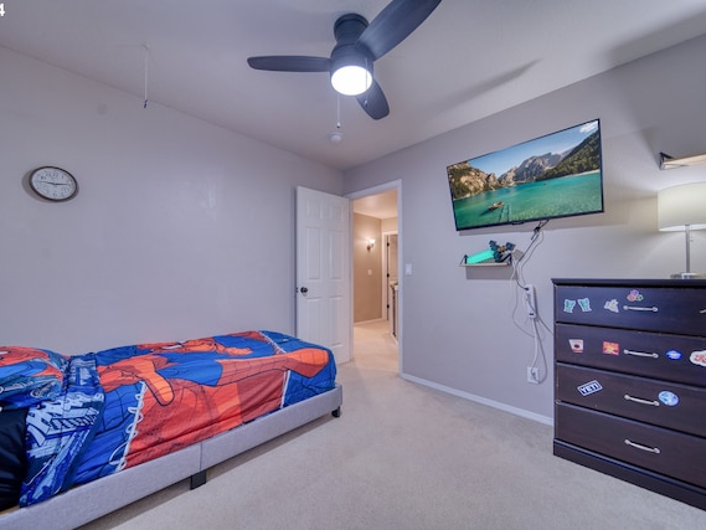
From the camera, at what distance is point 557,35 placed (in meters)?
1.82

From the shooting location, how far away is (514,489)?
1.64 m

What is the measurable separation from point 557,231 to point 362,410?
219 cm

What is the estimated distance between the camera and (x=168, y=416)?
1504mm

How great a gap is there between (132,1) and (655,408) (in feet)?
12.0

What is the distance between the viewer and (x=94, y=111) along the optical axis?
7.21 ft

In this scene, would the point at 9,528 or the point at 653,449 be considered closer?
the point at 9,528

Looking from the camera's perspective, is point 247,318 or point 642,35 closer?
point 642,35

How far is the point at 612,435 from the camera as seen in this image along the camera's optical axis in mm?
1756

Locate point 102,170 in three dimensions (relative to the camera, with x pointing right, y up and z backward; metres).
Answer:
(-2.01, 0.75, -2.23)

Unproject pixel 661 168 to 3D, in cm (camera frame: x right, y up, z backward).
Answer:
(201, 63, -194)

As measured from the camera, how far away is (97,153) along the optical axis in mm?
2209

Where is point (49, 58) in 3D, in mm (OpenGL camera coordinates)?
(-2153, 1456, -1967)

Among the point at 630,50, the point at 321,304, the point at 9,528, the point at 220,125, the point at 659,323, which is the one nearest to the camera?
the point at 9,528

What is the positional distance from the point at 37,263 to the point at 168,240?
84 cm

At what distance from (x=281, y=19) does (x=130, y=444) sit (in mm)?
2430

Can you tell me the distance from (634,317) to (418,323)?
180cm

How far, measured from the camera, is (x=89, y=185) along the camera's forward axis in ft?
7.15

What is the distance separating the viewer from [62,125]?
6.79ft

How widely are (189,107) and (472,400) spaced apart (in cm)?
379

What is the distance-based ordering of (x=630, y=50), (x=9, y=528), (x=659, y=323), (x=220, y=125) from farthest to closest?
(x=220, y=125) → (x=630, y=50) → (x=659, y=323) → (x=9, y=528)

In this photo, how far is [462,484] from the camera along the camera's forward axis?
1.67 metres

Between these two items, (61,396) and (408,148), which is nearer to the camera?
(61,396)
